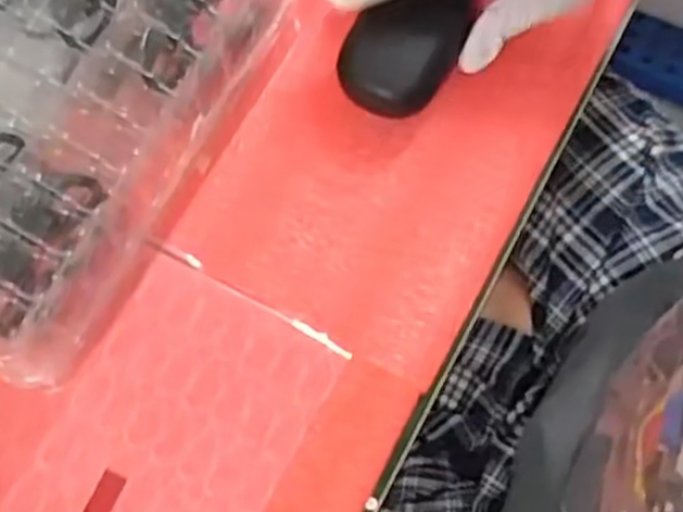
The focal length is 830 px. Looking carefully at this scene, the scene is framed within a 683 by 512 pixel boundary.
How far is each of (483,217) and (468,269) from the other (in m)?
0.03

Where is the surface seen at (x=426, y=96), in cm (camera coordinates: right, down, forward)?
(4.5, -8.8, 46.1)

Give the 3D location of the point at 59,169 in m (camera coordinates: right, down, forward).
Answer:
(-0.141, -0.043, 0.404)

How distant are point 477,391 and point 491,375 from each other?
0.064ft

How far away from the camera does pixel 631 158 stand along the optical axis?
64.6cm

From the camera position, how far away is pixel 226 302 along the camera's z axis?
0.44m

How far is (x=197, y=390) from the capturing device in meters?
0.43

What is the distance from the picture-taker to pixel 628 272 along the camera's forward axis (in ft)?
1.93

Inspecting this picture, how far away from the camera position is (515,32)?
0.46m

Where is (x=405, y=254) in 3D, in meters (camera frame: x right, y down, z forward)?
(0.034, 0.000, 0.457)

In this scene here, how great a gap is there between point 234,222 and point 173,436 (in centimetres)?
12.0

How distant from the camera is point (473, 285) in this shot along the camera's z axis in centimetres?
45.3

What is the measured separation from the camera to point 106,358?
1.422 feet

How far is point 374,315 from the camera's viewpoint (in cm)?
44.7

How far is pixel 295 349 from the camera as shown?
440 mm
